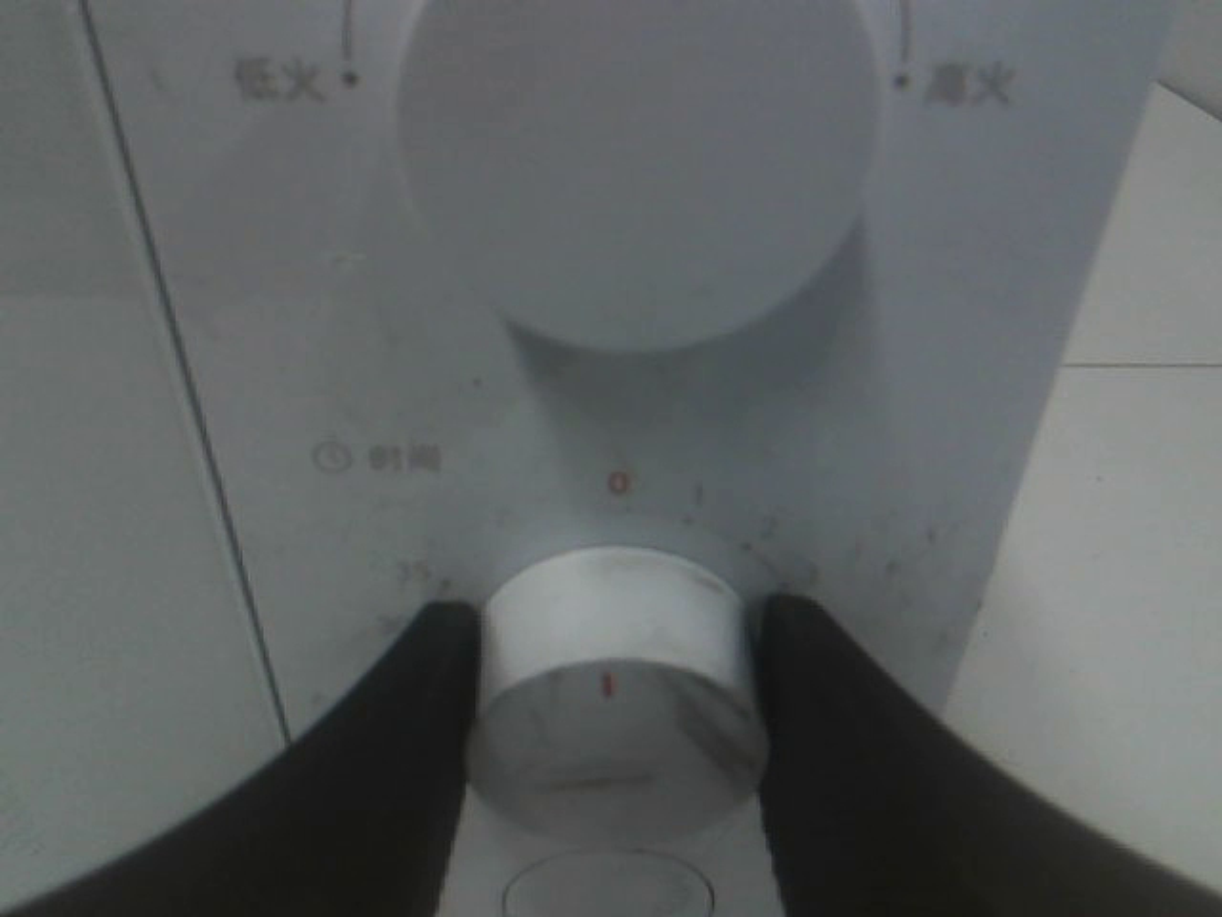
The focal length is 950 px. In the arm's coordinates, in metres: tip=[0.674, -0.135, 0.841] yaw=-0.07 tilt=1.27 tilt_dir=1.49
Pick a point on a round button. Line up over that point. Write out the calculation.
Round button: pixel (638, 170)
Where the gripper would land: (611, 668)
Offset right in the image: about -0.001 m
Offset up in the image: about -0.004 m
Image right, in the arm's axes = (cos(yaw), sin(yaw)) = (cos(-0.07), sin(-0.07)) = (0.998, -0.070)
Image up, in the arm's axes = (-sin(yaw), cos(yaw)) = (0.070, 0.998)
Move = offset right * image right + offset up * image up = -0.001 * (0.998, -0.070) + (-0.004) * (0.070, 0.998) = (-0.001, -0.004) m
Target = tip + move = (0.674, -0.135) + (-0.001, -0.004) = (0.673, -0.139) m
Distance to move = sqrt((-0.001)^2 + (-0.004)^2) = 0.004 m
Lined up to begin with (within 0.02 m)? 0.004 < 0.02, so yes
